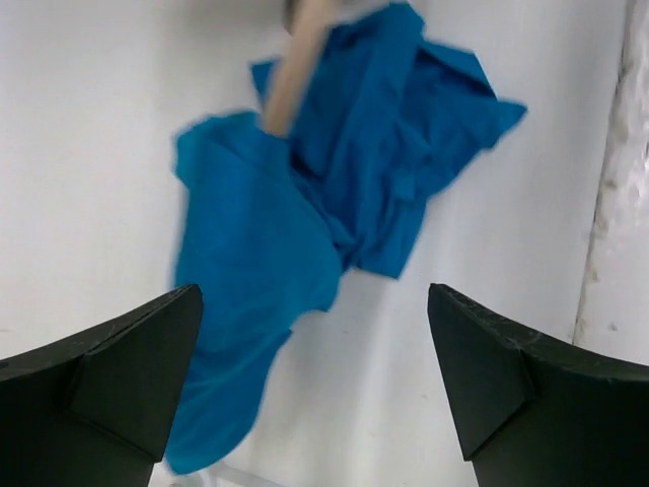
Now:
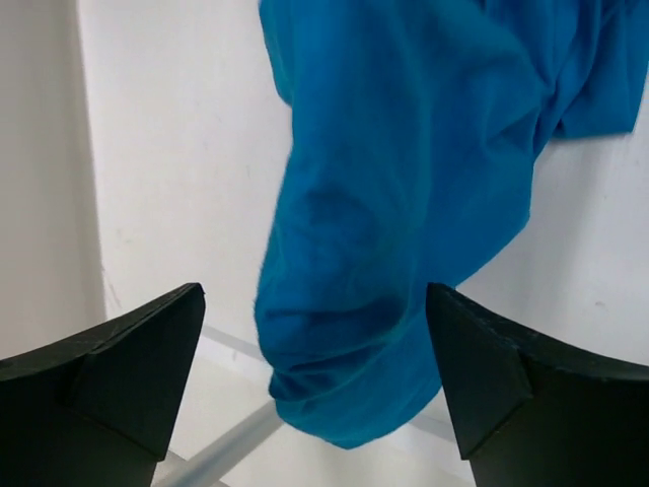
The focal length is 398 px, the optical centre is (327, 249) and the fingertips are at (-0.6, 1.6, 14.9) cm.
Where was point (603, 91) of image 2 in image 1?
[387, 251]
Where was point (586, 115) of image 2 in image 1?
[376, 260]
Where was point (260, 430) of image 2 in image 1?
out of view
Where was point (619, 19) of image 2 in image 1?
[402, 214]
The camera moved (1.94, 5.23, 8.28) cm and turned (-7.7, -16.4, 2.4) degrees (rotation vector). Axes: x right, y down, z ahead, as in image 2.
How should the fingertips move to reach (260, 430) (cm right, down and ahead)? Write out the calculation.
In image 1: out of view, so can't triangulate
Depth by eye ≈ 31.6 cm
Right of the camera ≈ -5.4 cm
Down from the camera ≈ 14.5 cm
From the fingertips = (right, down, depth) - fingertips = (-5.4, 14.5, 31.6) - (-0.6, 1.6, 14.9) = (-4.8, 12.9, 16.7) cm
If I closed now, would that point be between the fingertips? no
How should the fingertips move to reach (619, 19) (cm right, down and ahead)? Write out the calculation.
In image 1: (402, 214)
Lens distortion: small
Without the rotation = (402, 214) rotated by (7.7, 16.4, -2.4) degrees = (531, 146)
Shift in y = 146 - 19 = 127 px
Pixels from centre = 146 - 249 = -103 px
Depth = (focal length * move down - pixels from centre * move ahead) / shift = (398 * 5.23 - (-103) * 8.28) / 127 = (2081.54 - (-852.84)) / 127 = 2934.38 / 127 = 23.1 cm
Right of the camera ≈ 17.1 cm
Down from the camera ≈ -13.5 cm
From the fingertips = (right, down, depth) - fingertips = (17.1, -13.5, 23.1) - (-0.6, 1.6, 14.9) = (17.7, -15.1, 8.2) cm
If I closed now, would that point be between the fingertips? no
